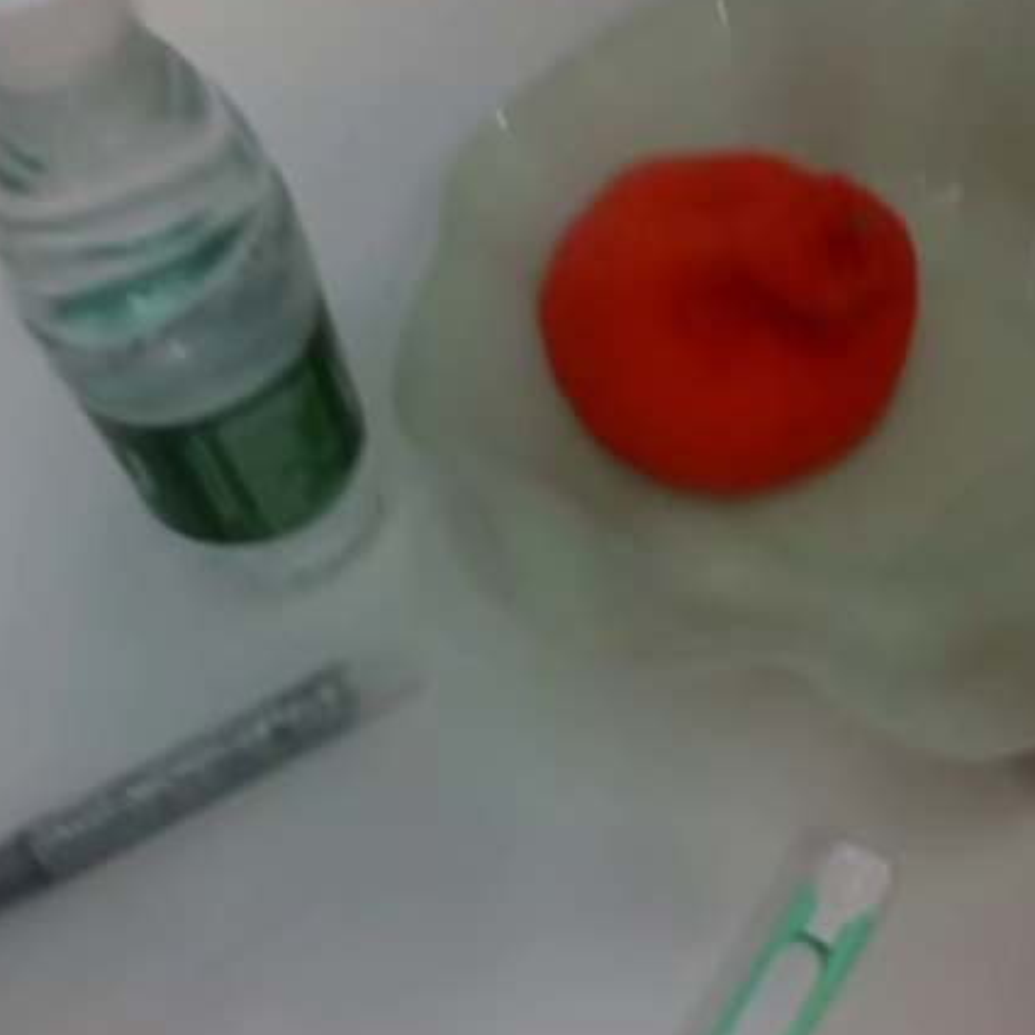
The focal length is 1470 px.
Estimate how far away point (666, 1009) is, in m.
0.303
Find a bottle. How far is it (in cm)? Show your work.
Position in the image: (147, 225)
Endpoints: (19, 305), (296, 213)
Apparent size = √((296 - 19)² + (305 - 213)²) = 292 px
Physical size ≈ 5.6 cm
Depth = focal length · physical size / apparent size = 1470 · 5.6 / 292 = 28.2 cm
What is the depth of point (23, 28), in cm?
22.5
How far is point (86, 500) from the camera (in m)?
0.391
